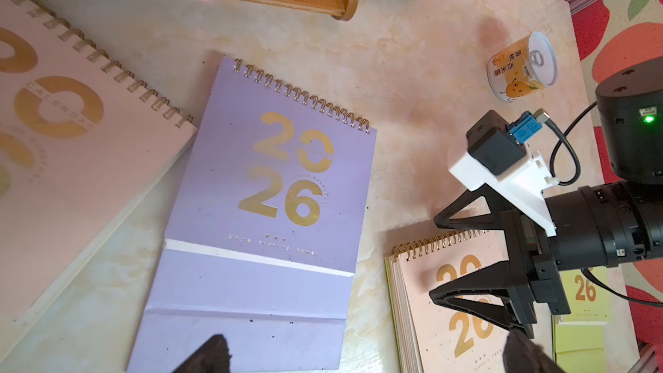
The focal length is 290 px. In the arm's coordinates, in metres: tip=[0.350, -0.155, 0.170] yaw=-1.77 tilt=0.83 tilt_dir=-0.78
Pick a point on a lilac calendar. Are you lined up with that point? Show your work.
Lilac calendar: at (267, 207)
Spot straight below the gripper: (260, 287)
Error right in the image ≈ 0.000 m
Error up in the image ≈ 0.058 m
Image right, in the arm's axes = (cos(yaw), sin(yaw)) = (cos(-1.77), sin(-1.77)) = (-0.198, -0.980)
Image up, in the arm's axes = (-sin(yaw), cos(yaw)) = (0.980, -0.198)
Move = error right × image right + error up × image up = 0.000 × (-0.198, -0.980) + 0.058 × (0.980, -0.198) = (0.057, -0.011) m
Target = tip + move = (0.350, -0.155) + (0.057, -0.011) = (0.407, -0.166) m
Length of the move = √(0.057² + (-0.011)²) = 0.058 m
Lined up (within 0.02 m)? 0.058 ≥ 0.02, so no
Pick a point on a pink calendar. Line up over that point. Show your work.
Pink calendar: at (36, 163)
Spot straight below the gripper: (260, 287)
Error right in the image ≈ -0.129 m
Error up in the image ≈ 0.073 m
Image right, in the arm's axes = (cos(yaw), sin(yaw)) = (cos(-1.77), sin(-1.77)) = (-0.198, -0.980)
Image up, in the arm's axes = (-sin(yaw), cos(yaw)) = (0.980, -0.198)
Move = error right × image right + error up × image up = -0.129 × (-0.198, -0.980) + 0.073 × (0.980, -0.198) = (0.097, 0.112) m
Target = tip + move = (0.350, -0.155) + (0.097, 0.112) = (0.447, -0.043) m
Length of the move = √(0.097² + 0.112²) = 0.148 m
Already lined up (within 0.02 m)? 0.148 ≥ 0.02, so no
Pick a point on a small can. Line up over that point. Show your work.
Small can: at (523, 66)
Spot straight below the gripper: (260, 287)
Error right in the image ≈ 0.317 m
Error up in the image ≈ 0.251 m
Image right, in the arm's axes = (cos(yaw), sin(yaw)) = (cos(-1.77), sin(-1.77)) = (-0.198, -0.980)
Image up, in the arm's axes = (-sin(yaw), cos(yaw)) = (0.980, -0.198)
Move = error right × image right + error up × image up = 0.317 × (-0.198, -0.980) + 0.251 × (0.980, -0.198) = (0.183, -0.360) m
Target = tip + move = (0.350, -0.155) + (0.183, -0.360) = (0.533, -0.515) m
Length of the move = √(0.183² + (-0.360)²) = 0.404 m
Already lined up (within 0.02 m)? 0.404 ≥ 0.02, so no
